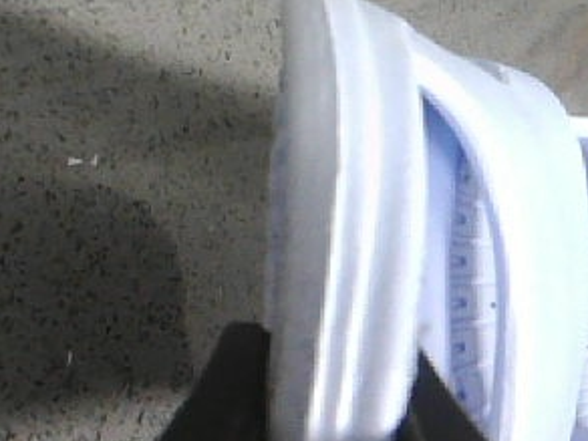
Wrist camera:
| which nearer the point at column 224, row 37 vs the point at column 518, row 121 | point at column 518, row 121 |
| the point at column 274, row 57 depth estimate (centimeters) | 37 |
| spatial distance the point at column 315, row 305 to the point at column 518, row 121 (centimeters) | 7 |
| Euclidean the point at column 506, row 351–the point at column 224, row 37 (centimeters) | 21 |
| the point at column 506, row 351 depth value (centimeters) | 16 |
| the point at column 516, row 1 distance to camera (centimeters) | 63 |
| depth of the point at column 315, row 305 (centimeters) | 10 |
